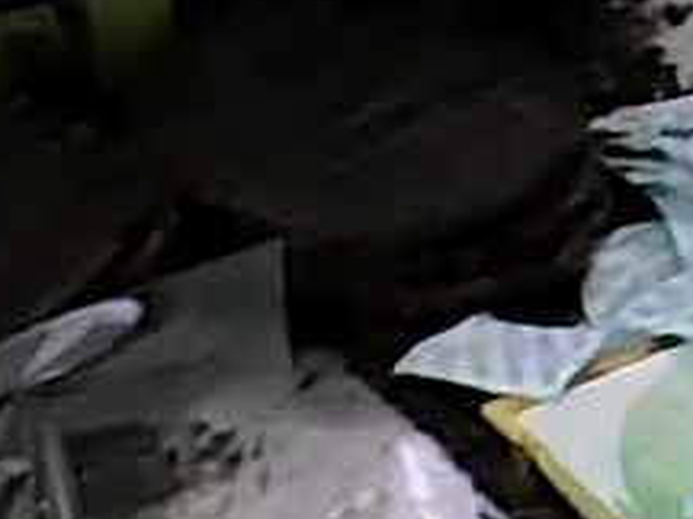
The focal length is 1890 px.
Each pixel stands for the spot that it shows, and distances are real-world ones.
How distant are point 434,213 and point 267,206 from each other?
72mm

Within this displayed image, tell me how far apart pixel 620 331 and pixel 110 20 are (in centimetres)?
33.8

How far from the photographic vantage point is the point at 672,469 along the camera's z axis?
2.451 ft

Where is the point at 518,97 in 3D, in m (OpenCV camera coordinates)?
(0.082, -0.078, 0.903)

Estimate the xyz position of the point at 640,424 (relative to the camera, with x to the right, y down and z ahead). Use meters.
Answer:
(0.120, 0.068, 0.772)

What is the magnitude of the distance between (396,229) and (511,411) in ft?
0.31

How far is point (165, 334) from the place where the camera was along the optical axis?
73.6 centimetres

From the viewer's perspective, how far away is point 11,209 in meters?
0.84

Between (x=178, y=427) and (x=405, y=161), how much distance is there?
0.15m

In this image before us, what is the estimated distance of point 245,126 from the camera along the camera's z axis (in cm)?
88.0

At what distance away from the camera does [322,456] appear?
0.79m

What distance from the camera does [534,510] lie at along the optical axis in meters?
0.76

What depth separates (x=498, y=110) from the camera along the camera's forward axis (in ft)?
2.88

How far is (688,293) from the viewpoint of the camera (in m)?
0.84

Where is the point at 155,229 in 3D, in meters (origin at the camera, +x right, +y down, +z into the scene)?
(-0.079, -0.013, 0.818)

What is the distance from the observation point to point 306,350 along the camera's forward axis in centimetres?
82.7

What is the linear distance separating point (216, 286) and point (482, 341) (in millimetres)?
150

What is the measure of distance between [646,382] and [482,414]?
0.07m
